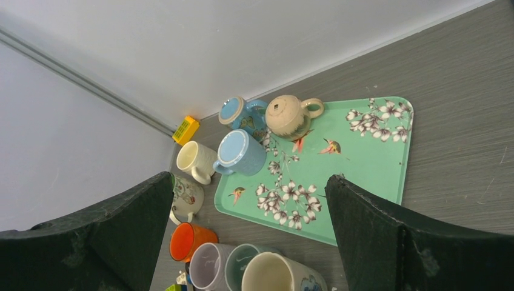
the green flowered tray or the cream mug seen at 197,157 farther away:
the cream mug
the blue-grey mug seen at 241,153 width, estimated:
122 mm
